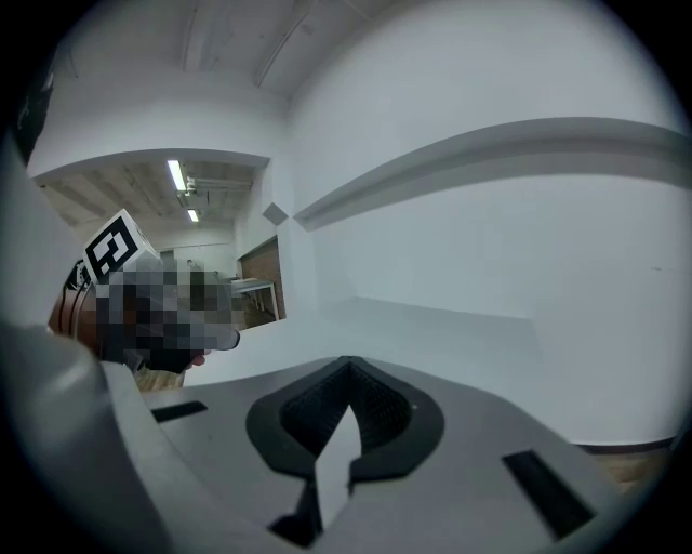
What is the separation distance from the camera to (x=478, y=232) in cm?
61.0

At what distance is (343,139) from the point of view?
91.0 centimetres

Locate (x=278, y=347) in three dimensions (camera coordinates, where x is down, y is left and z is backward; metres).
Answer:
(0.254, 0.255, -0.548)

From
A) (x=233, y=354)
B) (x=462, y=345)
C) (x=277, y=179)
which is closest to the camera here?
(x=462, y=345)

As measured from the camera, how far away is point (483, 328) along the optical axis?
508 millimetres

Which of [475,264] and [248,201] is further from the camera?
[248,201]

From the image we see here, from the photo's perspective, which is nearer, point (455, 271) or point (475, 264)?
point (475, 264)

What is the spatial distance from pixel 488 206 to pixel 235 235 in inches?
251.38

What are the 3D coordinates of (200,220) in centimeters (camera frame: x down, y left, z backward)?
(-195.3, 491.5, -419.0)

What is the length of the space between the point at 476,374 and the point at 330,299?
4.308 feet

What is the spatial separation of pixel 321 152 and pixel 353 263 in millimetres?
930

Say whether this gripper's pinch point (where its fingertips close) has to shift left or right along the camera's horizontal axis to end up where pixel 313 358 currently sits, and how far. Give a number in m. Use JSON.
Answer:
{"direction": "left", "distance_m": 0.101}

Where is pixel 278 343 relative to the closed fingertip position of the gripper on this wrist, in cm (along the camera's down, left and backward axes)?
(20.0, 26.3, -47.7)

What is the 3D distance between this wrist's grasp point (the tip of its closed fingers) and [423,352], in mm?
450

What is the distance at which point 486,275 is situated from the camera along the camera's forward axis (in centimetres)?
60.9

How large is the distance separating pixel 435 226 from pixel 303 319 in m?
0.837

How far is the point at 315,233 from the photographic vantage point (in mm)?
1572

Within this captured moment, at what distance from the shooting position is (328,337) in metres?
0.617

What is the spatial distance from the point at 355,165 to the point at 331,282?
37.94 inches

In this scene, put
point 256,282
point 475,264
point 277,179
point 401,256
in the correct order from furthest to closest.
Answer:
point 256,282, point 277,179, point 401,256, point 475,264

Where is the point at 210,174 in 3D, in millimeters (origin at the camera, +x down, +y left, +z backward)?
(-2254, 2981, -2558)

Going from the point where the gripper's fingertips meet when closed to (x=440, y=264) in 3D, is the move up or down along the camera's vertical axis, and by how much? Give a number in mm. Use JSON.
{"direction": "up", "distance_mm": 125}

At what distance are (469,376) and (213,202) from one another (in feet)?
19.176

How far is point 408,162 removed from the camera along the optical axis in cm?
71.6

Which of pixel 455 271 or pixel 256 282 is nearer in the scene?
pixel 455 271

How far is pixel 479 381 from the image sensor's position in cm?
27.9

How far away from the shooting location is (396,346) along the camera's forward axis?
50.3cm
